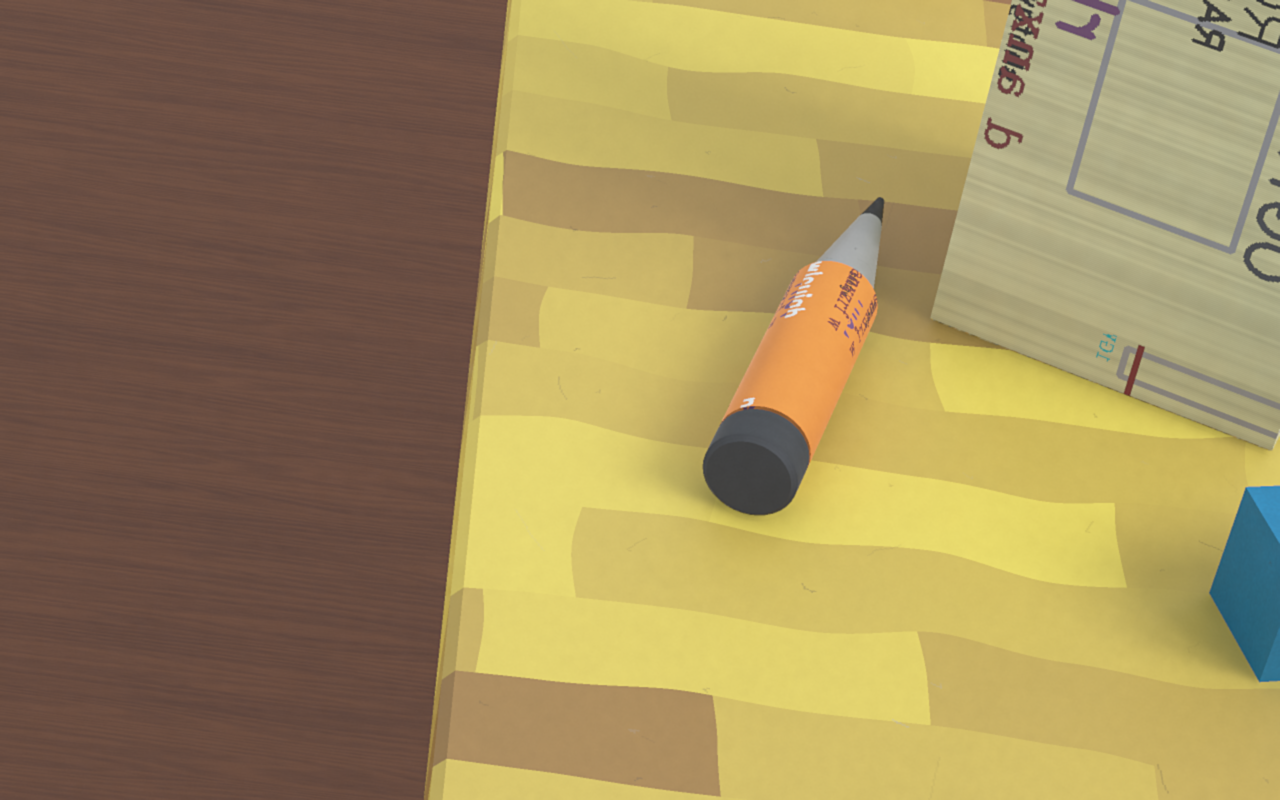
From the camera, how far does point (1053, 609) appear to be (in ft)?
1.805

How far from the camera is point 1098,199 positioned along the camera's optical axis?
1.919ft

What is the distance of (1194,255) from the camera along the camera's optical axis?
582mm

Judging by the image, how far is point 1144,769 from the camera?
521 mm

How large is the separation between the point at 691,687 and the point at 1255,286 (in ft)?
0.459

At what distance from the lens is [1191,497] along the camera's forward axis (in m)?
0.582

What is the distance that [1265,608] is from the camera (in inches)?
21.25

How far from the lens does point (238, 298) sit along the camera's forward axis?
2.083 metres

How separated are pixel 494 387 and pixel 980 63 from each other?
0.176 metres

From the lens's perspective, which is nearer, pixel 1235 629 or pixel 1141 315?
pixel 1235 629

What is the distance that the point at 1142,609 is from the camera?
55.4 centimetres

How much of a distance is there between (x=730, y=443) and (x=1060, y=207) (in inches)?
3.42

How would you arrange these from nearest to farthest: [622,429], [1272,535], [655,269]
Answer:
[1272,535], [622,429], [655,269]

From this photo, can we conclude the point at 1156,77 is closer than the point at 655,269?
Yes

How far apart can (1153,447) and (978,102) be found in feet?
0.395

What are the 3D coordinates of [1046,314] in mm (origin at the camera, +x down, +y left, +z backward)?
(-17, -79, -603)

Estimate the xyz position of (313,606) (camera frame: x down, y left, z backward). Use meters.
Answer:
(0.123, 0.194, -1.852)
